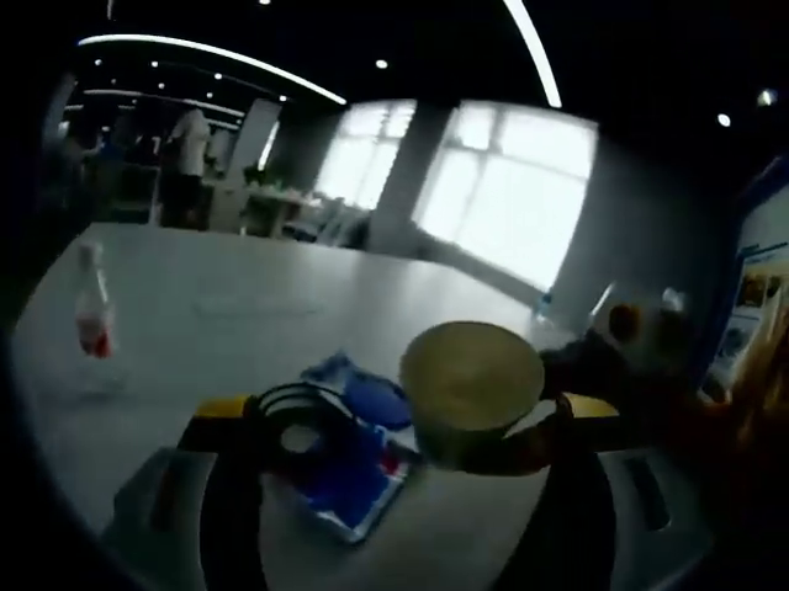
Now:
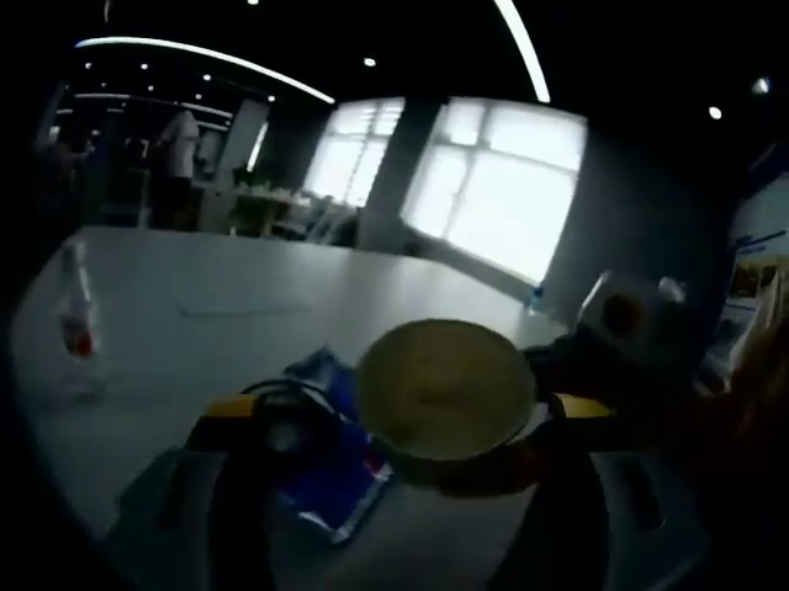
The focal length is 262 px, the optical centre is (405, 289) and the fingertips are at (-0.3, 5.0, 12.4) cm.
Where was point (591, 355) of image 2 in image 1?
[599, 360]
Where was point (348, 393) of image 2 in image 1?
[364, 396]
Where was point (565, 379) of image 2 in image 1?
[572, 383]
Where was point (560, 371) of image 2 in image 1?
[568, 374]
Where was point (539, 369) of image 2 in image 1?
[549, 371]
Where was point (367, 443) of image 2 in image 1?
[383, 447]
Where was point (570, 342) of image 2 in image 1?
[579, 348]
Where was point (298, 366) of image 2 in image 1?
[315, 369]
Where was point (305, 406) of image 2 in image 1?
[321, 409]
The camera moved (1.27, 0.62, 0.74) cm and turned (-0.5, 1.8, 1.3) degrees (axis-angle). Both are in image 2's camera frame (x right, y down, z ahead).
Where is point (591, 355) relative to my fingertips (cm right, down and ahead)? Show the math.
In image 1: (599, 360)
Lens distortion: too large to triangulate
Estimated depth: about 13.7 cm
Right of the camera: about 12.3 cm
Down from the camera: about 4.3 cm
From the fingertips = (right, down, depth) - fingertips = (12.3, 4.3, 13.7) - (-0.3, 5.0, 12.4) = (12.6, -0.7, 1.3) cm
Would closing now pinch that exact spot? no
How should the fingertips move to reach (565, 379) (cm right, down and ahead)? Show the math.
In image 1: (572, 383)
Lens distortion: too large to triangulate
Estimated depth: about 14.7 cm
Right of the camera: about 10.9 cm
Down from the camera: about 6.2 cm
From the fingertips = (right, down, depth) - fingertips = (10.9, 6.2, 14.7) - (-0.3, 5.0, 12.4) = (11.2, 1.2, 2.3) cm
Would closing now pinch that exact spot? no
